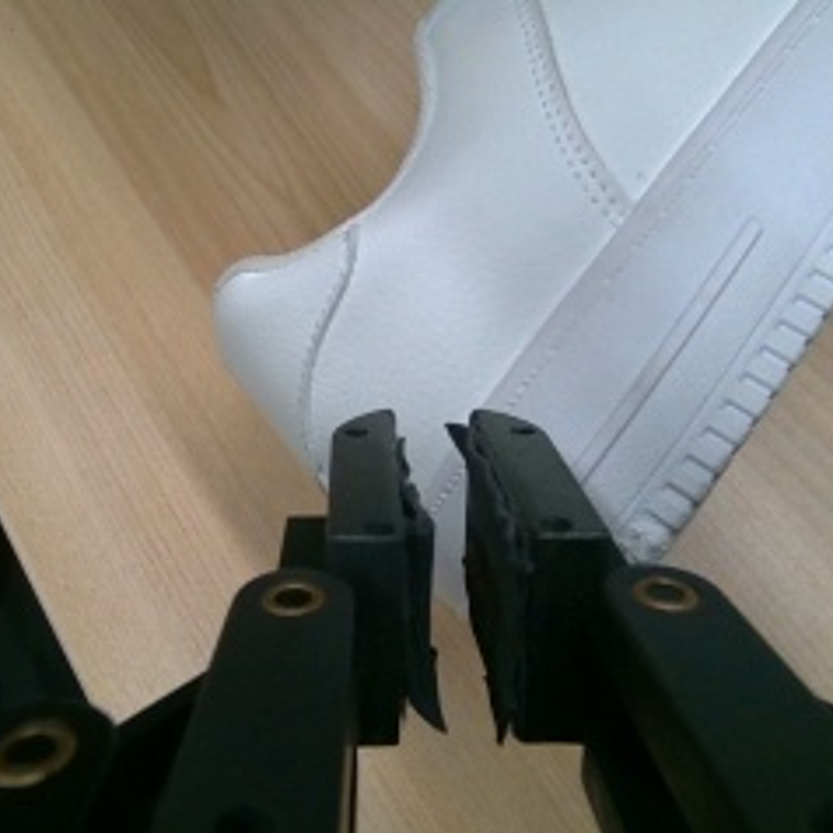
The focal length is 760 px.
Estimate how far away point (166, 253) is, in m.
0.232
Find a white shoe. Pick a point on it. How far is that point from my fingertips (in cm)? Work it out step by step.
Where the fingertips would meet: pixel (426, 464), depth ~ 11.2 cm
White shoe: pixel (593, 271), depth ~ 12.6 cm
Ahead = object depth - fingertip depth = 12.6 - 11.2 = 1.4 cm
Right of the fingertips ~ 2.9 cm
Down from the fingertips ~ -3.1 cm
Distance = sqrt(ahead**2 + right**2 + down**2) = sqrt(1.4**2 + 2.9**2 + (-3.1)**2) = 4.5 cm
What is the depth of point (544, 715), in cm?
7.7
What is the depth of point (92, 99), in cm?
25.5
